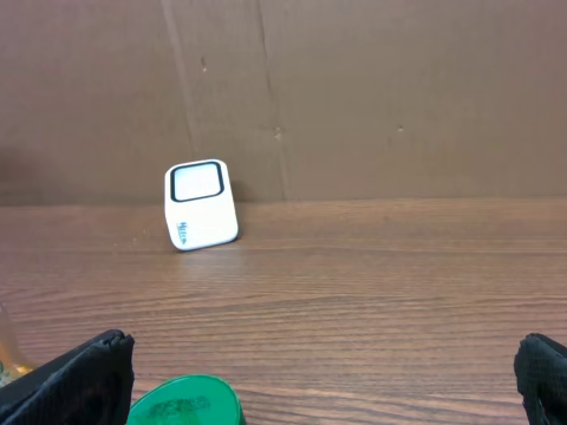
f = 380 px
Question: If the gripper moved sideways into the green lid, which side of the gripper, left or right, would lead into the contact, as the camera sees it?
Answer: left

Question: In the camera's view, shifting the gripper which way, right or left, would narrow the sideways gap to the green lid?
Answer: left

